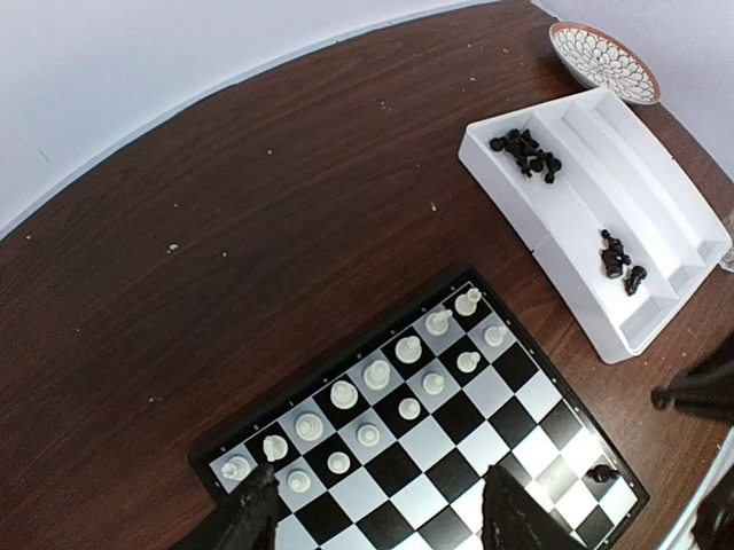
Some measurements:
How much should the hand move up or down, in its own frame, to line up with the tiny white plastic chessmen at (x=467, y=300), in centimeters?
down: 5.0 centimeters

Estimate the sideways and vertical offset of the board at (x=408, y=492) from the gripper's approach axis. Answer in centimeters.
right: 2.1 centimeters, then down: 15.3 centimeters

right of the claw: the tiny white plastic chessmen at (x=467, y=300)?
yes

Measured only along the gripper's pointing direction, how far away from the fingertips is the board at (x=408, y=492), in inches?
about 4.2 inches

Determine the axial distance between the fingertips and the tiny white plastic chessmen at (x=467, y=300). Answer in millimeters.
about 212 millimeters

